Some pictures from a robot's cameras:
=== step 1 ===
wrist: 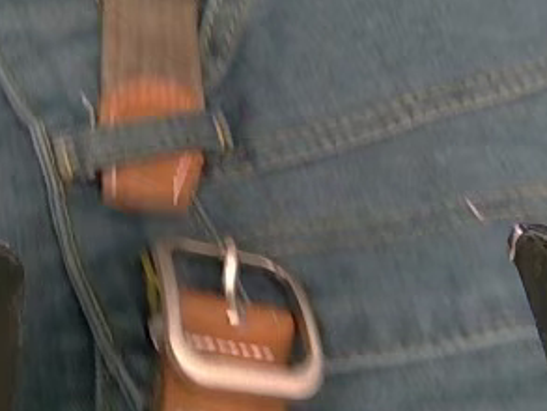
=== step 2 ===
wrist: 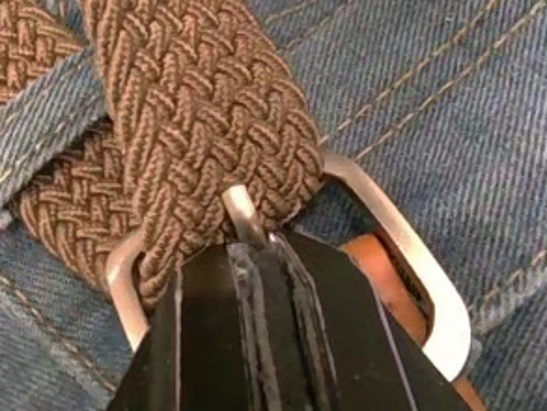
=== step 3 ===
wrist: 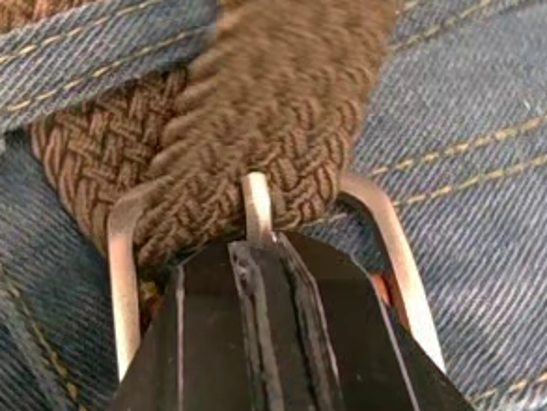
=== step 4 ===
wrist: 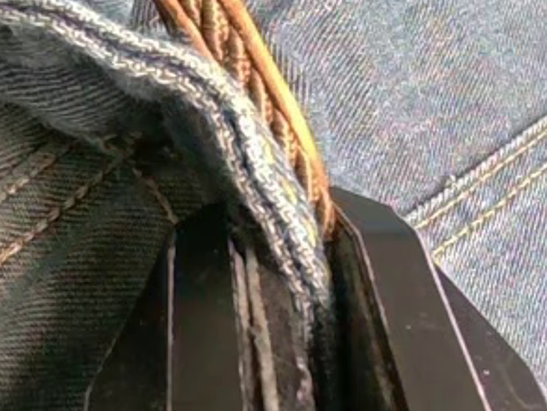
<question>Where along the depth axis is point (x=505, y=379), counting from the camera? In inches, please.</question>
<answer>2.6 inches.</answer>
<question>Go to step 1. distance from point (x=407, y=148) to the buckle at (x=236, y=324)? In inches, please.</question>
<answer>Estimated: 3.5 inches.</answer>
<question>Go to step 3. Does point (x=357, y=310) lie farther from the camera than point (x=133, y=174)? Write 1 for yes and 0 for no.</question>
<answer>0</answer>
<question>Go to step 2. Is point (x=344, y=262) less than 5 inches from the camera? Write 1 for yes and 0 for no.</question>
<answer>1</answer>
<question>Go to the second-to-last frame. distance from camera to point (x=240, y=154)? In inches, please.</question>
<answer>Roughly 3.7 inches from the viewpoint.</answer>
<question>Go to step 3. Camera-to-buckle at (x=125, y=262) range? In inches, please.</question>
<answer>I'd estimate 3.5 inches.</answer>
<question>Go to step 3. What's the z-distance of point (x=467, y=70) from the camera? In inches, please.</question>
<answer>I'd estimate 4.5 inches.</answer>
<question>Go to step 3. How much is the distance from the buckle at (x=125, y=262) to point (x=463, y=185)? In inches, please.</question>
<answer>That's roughly 2.0 inches.</answer>
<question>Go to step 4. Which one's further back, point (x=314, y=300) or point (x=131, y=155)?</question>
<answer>Point (x=131, y=155), I'd say.</answer>
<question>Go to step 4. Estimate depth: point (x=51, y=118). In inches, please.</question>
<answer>I'd say 3.5 inches.</answer>
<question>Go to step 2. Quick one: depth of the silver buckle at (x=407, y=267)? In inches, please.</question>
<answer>The camera is 3.9 inches from the silver buckle at (x=407, y=267).</answer>
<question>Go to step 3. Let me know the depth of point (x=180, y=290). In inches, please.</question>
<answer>2.9 inches.</answer>
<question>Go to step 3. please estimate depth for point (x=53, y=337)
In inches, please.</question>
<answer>3.7 inches from the camera.</answer>
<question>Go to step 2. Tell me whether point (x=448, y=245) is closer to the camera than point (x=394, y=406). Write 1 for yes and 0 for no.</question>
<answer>0</answer>
